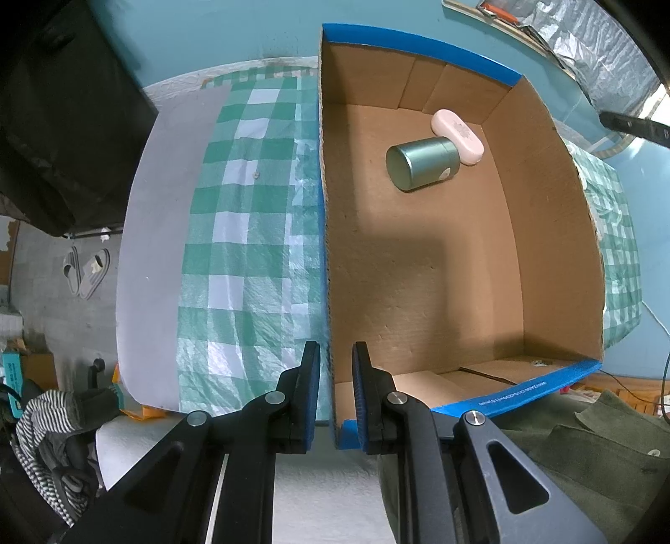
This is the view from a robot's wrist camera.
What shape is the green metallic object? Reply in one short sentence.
It is a cylinder.
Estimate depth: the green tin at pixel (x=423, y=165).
about 19.9 cm
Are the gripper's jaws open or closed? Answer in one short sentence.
The gripper's jaws are open.
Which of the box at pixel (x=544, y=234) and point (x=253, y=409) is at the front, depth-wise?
point (x=253, y=409)
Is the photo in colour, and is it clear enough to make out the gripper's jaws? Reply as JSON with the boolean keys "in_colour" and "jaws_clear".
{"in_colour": true, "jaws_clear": true}
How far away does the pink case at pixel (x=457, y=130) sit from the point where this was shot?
about 22.5 cm
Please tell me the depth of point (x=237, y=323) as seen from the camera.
about 20.9 cm
